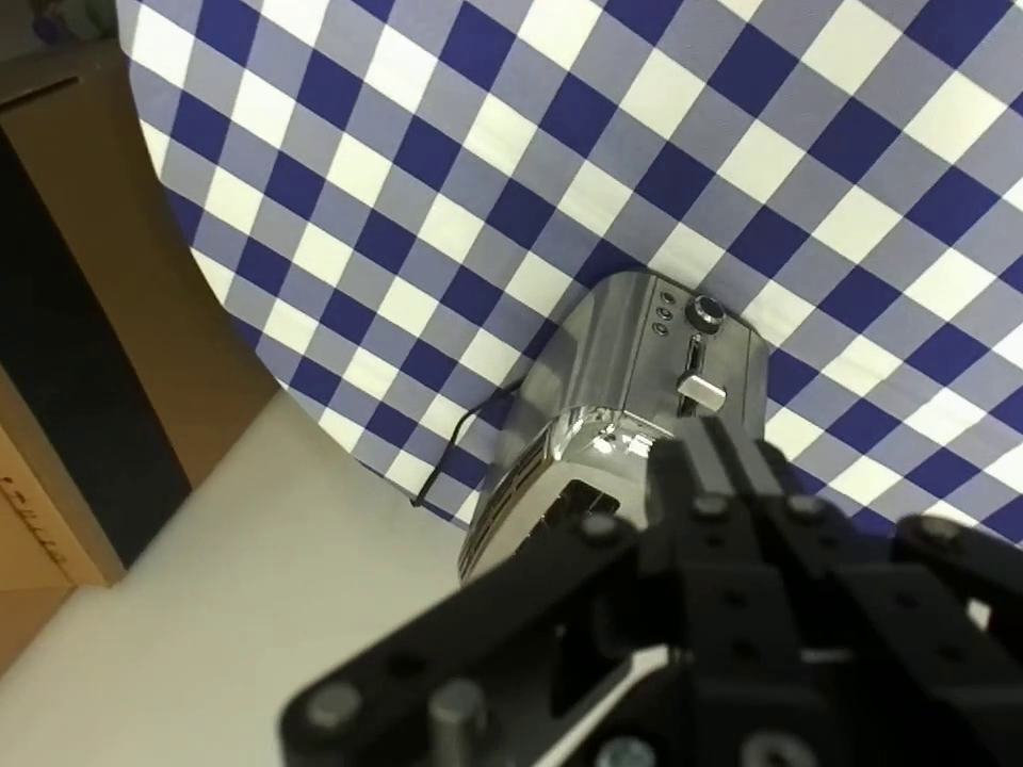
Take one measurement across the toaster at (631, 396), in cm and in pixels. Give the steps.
Actual span ≈ 24.0 cm
Edges: (472, 522), (733, 317)
Apparent span = sqrt((733 - 472)^2 + (522 - 317)^2) = 332 px
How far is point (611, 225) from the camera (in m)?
0.58
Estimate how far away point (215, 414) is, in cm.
117.2
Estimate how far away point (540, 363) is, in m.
0.61
